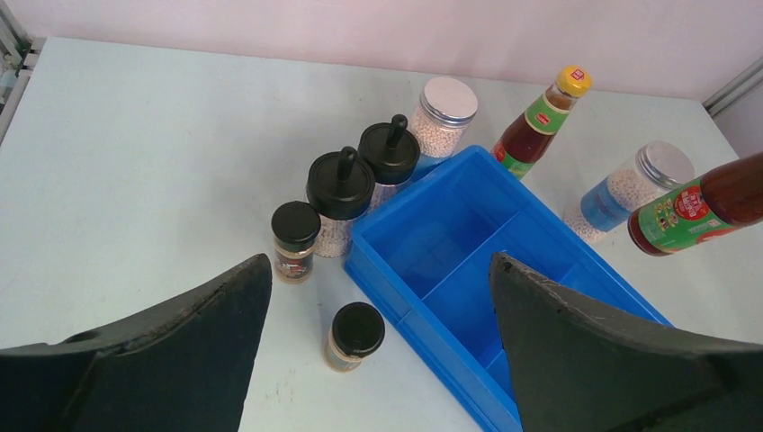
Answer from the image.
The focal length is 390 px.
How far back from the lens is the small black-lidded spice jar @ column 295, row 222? 12.8 inches
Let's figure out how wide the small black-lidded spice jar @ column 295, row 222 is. 1.3 inches
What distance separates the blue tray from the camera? 19.3 inches
